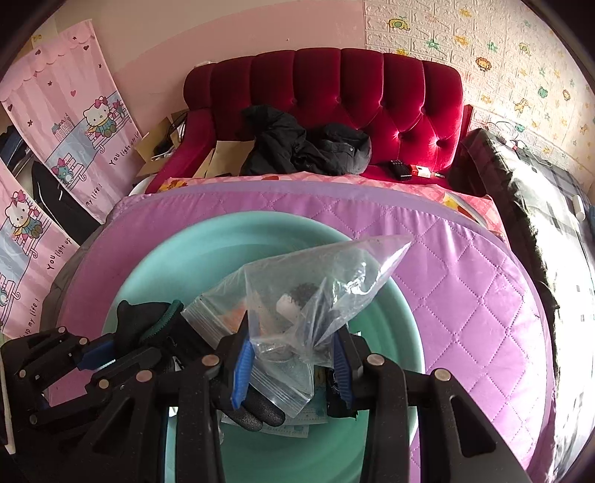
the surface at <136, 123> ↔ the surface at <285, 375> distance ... 168.5 cm.
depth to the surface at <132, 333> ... 11.8 cm.
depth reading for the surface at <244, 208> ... 32.7 cm.
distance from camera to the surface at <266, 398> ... 12.5 cm.
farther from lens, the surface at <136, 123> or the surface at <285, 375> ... The surface at <136, 123>.
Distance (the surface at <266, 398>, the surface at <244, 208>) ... 26.5 cm.
